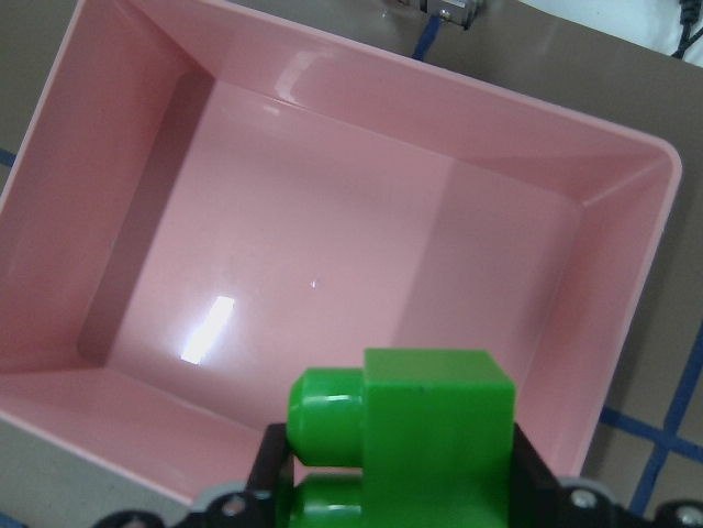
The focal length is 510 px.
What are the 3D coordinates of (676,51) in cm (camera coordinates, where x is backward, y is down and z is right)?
(-39.9, -16.6, 25.1)

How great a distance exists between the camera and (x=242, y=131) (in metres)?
0.37

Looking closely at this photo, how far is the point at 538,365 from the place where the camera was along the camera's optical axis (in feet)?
1.06

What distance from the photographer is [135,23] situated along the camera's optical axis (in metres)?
0.31

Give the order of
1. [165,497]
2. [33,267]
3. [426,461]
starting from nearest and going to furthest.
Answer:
[426,461]
[33,267]
[165,497]

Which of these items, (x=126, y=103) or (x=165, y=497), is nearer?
(x=126, y=103)

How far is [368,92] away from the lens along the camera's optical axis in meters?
0.30

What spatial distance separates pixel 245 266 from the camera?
14.15 inches

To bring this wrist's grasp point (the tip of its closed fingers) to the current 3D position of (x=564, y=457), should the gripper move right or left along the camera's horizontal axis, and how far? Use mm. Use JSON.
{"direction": "right", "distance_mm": 90}

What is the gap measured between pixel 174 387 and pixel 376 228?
181 millimetres

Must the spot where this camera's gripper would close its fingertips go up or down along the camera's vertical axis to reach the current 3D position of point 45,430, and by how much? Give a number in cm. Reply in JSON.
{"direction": "down", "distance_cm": 2.8}

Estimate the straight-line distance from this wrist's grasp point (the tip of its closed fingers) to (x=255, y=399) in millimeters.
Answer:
212

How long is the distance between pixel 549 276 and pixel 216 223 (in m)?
0.23

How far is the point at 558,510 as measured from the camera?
10.5 cm

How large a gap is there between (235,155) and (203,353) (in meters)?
0.14

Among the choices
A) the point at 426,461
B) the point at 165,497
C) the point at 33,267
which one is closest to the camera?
the point at 426,461

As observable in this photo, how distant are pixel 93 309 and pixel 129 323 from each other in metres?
0.03

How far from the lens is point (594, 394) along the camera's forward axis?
239mm

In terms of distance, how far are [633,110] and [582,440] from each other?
0.748 ft

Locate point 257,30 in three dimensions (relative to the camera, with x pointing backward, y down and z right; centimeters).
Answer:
(-27.7, -12.6, -5.5)

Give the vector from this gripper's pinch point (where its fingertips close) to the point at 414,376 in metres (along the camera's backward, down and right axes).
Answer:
(0.026, -0.030, 0.004)

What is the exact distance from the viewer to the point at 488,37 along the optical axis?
355 mm

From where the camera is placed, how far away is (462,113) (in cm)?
28.2

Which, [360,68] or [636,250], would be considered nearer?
[636,250]

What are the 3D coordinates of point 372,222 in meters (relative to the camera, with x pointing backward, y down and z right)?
(-0.352, -0.026, 0.010)

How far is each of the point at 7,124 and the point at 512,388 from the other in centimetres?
42.7

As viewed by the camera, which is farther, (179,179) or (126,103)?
(179,179)
